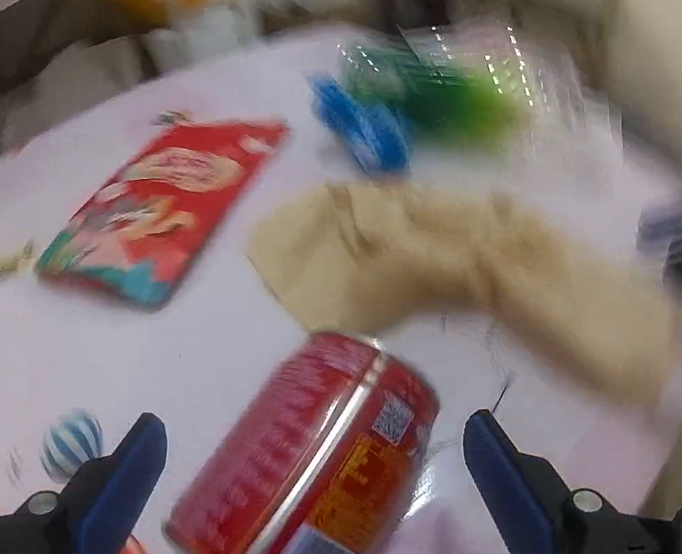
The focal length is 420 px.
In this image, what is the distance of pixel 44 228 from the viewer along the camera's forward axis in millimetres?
304

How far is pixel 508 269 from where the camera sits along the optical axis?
20.4cm

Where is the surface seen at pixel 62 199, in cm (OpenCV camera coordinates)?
(-26.0, -7.9, 33.1)

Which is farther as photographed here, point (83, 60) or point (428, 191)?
point (83, 60)

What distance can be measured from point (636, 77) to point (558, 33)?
1.165 ft

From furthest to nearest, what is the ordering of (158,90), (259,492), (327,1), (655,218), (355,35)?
1. (327,1)
2. (355,35)
3. (158,90)
4. (655,218)
5. (259,492)

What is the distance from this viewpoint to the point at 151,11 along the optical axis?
1.259 meters

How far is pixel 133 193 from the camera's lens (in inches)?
11.55

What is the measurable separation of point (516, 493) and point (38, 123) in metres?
1.245

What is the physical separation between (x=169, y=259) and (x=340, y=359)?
155mm

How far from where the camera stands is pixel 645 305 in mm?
207

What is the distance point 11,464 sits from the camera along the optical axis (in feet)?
0.548

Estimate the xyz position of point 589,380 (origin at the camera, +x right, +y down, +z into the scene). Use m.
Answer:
(0.130, 0.051, 0.187)

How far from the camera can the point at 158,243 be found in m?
0.250

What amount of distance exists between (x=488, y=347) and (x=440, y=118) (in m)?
0.188

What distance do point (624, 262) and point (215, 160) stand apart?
31.6 centimetres

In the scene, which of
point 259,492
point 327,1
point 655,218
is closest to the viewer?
point 259,492

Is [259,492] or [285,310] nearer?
[259,492]

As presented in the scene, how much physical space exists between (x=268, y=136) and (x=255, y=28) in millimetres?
1464

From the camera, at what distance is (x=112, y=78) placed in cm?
106.5

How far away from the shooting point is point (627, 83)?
3.983 feet

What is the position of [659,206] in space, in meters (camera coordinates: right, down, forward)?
(0.264, -0.064, 0.273)

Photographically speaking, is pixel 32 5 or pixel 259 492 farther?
pixel 32 5
